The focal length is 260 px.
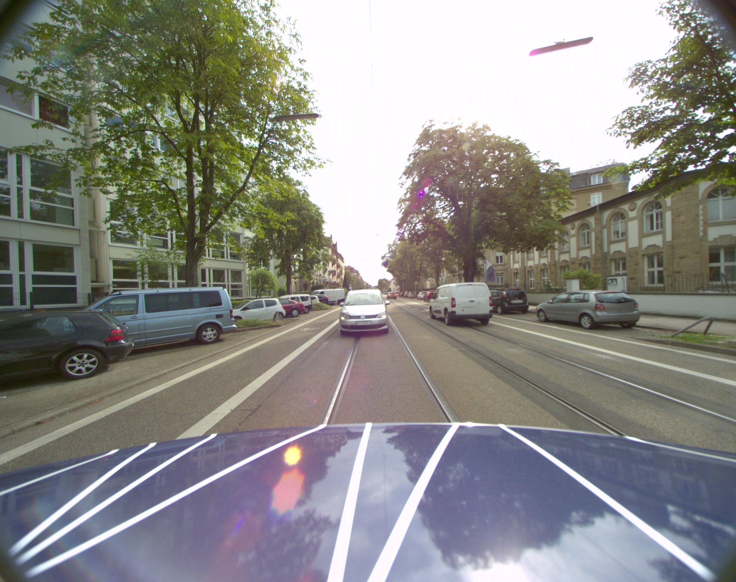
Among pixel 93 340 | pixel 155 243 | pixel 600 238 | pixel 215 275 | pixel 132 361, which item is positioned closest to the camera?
pixel 93 340

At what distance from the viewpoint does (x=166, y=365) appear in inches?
265

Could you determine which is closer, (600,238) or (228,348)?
(228,348)

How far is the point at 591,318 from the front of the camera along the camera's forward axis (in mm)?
9429

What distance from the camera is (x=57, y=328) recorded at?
5304 millimetres

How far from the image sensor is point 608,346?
7.39 metres

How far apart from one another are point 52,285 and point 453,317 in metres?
17.8

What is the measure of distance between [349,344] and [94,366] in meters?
5.93

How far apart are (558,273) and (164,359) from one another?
104ft

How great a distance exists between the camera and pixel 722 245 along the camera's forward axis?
1486 cm

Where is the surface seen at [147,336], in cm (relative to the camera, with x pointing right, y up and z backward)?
(-658, -127, -766)

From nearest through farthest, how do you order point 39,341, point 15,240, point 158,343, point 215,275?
1. point 39,341
2. point 158,343
3. point 15,240
4. point 215,275

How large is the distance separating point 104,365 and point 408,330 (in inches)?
360

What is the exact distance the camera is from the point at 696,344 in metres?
6.89

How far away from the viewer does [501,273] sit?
146ft

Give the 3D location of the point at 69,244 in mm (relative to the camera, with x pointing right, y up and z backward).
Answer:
(-14031, 2295, -12105)

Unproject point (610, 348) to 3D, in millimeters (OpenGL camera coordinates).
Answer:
(6575, -1495, -7050)

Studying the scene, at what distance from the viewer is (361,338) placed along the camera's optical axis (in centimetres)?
930

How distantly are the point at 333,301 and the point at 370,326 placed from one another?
26796 millimetres

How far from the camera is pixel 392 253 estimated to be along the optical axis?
6914cm

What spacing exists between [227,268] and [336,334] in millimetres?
19226

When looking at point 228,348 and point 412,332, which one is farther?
point 412,332
